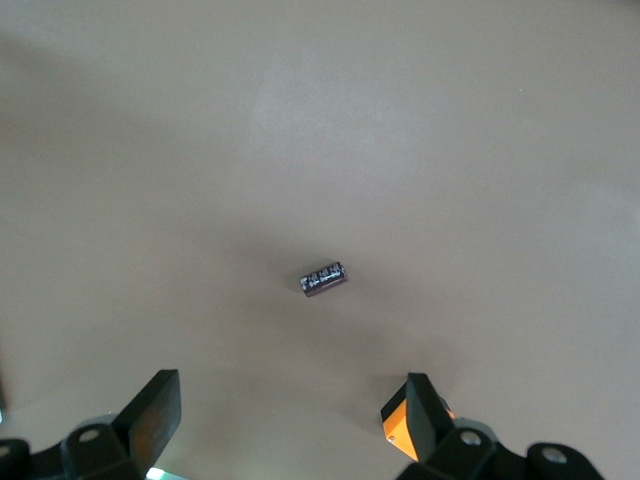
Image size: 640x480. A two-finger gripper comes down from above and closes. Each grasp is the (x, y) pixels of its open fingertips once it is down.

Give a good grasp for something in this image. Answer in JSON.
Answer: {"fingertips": [[317, 262], [330, 293]]}

